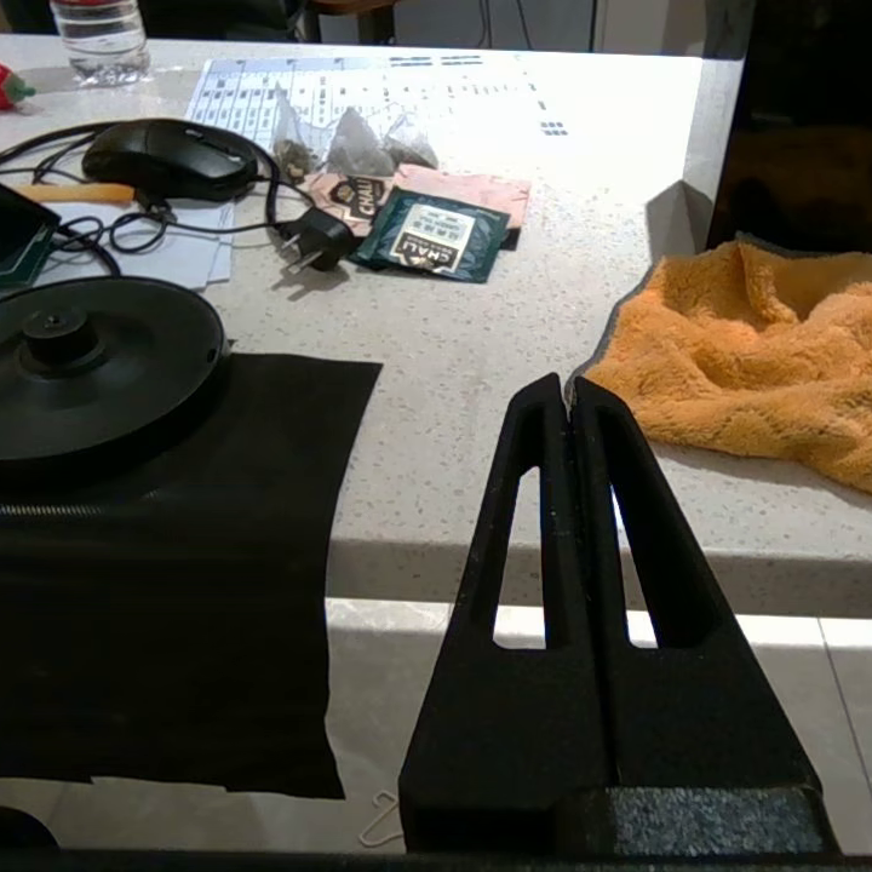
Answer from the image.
Wider than 10 centimetres? I mean the dark green packet. Yes or no? no
Estimate, in the real 3D scene, the distance from the black mouse at (177, 159) to the orange cloth at (785, 359). (in centimeters) The actual distance between the black mouse at (177, 159) and the orange cloth at (785, 359) is close to 38.3 centimetres.
Length of the black mouse (longest side)? (in centimeters) A ruler laid along the black mouse would read about 10.4 centimetres.
